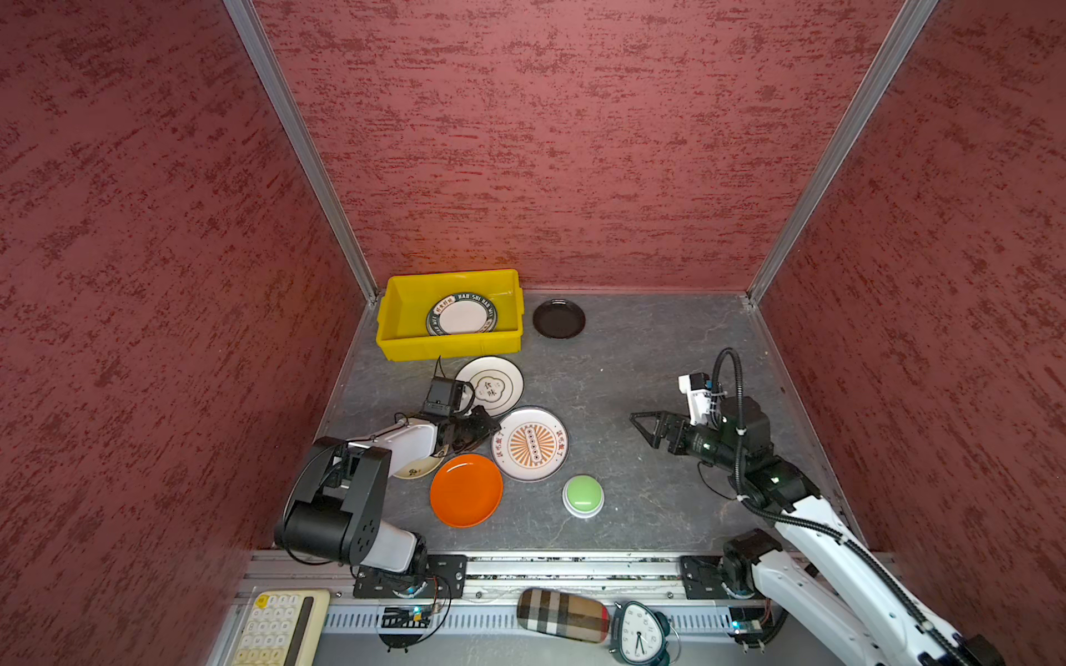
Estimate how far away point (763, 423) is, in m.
0.582
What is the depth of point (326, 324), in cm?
103.6
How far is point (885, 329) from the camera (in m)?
0.806
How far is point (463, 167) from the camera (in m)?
0.965
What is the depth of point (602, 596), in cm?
74.1
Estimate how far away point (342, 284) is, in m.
1.137
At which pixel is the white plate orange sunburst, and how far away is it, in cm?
(527, 443), 92.5 cm
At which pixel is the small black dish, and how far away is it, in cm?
(557, 317), 116.7 cm
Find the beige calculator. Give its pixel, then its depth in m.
(279, 619), 0.691 m
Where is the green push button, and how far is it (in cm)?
(583, 496), 83.2 cm
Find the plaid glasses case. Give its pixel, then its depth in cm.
(553, 612), 68.9 cm
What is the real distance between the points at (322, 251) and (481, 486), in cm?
70.9
